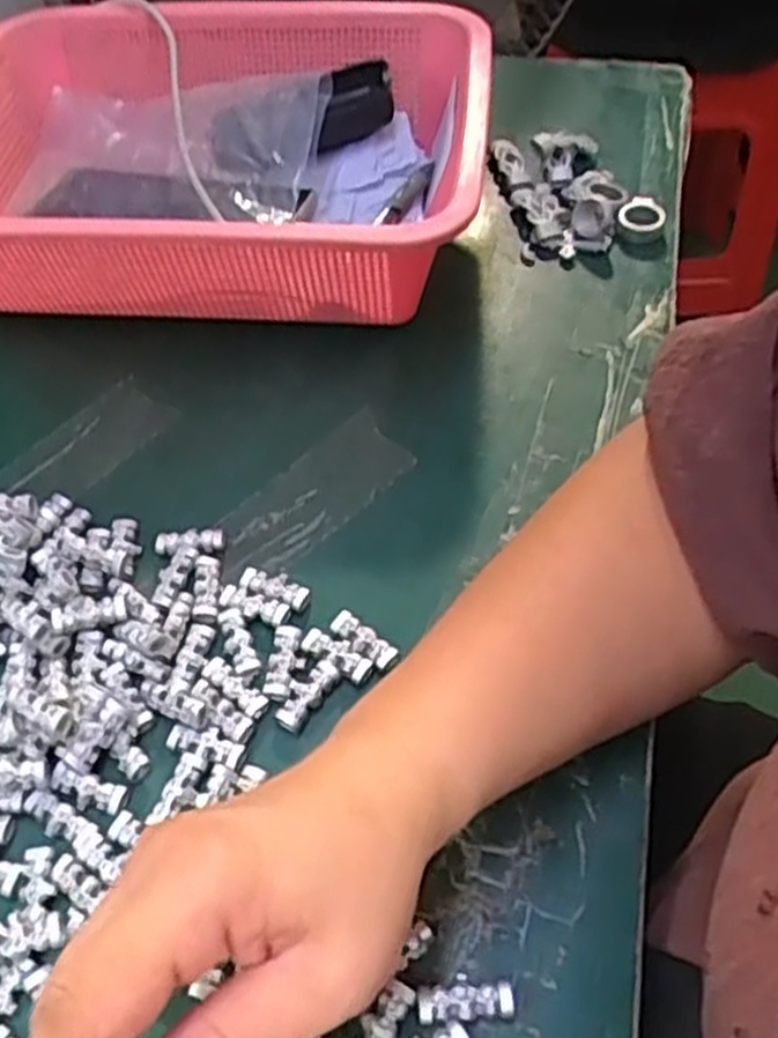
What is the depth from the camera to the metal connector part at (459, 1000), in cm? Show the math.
Opposite edges: (417, 1005), (514, 1001)
Real size parallel to the image plane: about 3.1 cm
Apparent size = sqrt((514 - 417)^2 + (1005 - 1001)^2) = 97 px
Focal length: about 910 px
Depth = focal length * real size / apparent size = 910 * 3.1 / 97 = 29.1 cm
